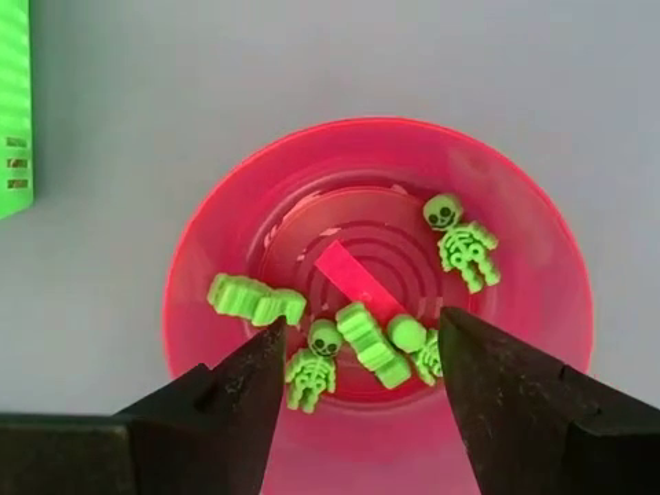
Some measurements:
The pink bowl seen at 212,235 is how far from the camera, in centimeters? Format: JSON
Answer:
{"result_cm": 13}
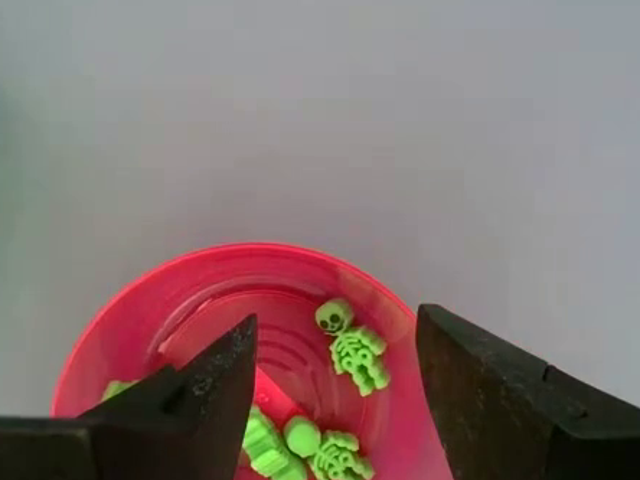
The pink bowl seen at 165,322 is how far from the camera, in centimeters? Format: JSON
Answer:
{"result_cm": 16}
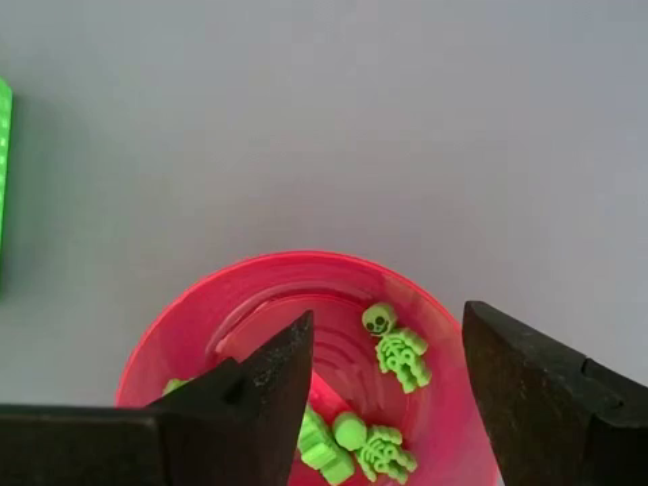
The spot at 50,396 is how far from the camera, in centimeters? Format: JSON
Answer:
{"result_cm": 18}
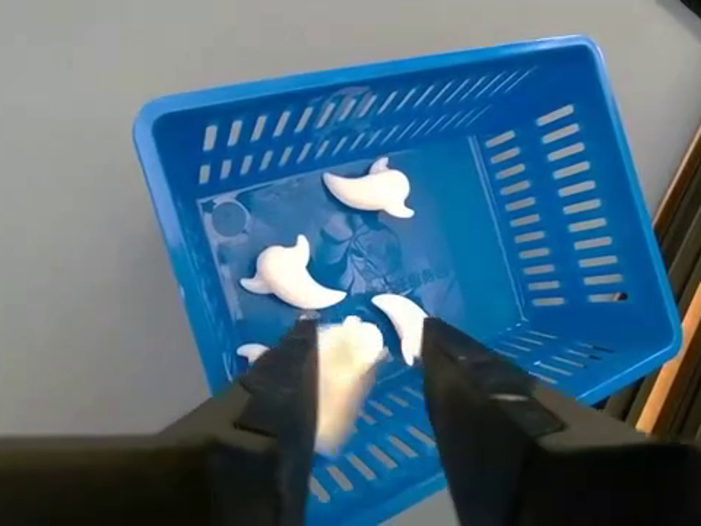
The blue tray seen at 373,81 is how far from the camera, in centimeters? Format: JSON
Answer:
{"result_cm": 13}
